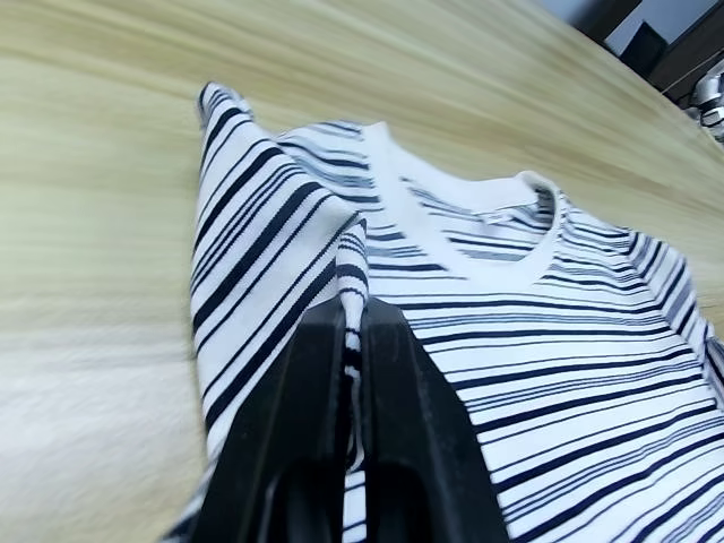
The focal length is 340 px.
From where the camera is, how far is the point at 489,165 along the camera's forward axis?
255 mm

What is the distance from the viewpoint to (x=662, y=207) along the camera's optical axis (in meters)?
0.415

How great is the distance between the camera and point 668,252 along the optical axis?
0.268 metres

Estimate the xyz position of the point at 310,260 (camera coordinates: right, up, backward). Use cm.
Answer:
(-1.8, 1.0, -11.5)

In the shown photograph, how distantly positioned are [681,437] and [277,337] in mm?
232

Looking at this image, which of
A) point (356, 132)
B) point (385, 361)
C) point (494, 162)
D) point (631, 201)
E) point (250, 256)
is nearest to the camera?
point (385, 361)

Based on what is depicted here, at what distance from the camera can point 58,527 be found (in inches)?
2.82

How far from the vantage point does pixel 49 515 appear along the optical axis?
72mm

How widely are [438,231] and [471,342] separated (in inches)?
2.53

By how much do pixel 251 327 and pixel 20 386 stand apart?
54 mm

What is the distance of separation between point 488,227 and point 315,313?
160 mm

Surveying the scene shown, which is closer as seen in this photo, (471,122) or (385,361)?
(385,361)

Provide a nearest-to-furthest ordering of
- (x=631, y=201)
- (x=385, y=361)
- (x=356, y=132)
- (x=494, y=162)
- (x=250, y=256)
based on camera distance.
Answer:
(x=385, y=361)
(x=250, y=256)
(x=356, y=132)
(x=494, y=162)
(x=631, y=201)

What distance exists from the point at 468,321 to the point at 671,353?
0.163 m

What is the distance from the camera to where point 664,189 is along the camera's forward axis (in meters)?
0.465

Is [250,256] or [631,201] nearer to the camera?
[250,256]

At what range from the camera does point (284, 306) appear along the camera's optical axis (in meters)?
0.109

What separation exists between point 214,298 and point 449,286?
10.4 cm

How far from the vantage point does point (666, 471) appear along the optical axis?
0.566 feet

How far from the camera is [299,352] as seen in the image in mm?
68

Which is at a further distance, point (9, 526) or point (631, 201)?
point (631, 201)

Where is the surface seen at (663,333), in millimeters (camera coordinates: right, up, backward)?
(200, -28, -229)

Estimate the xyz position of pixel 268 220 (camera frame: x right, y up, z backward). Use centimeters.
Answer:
(-3.3, 2.5, -11.9)
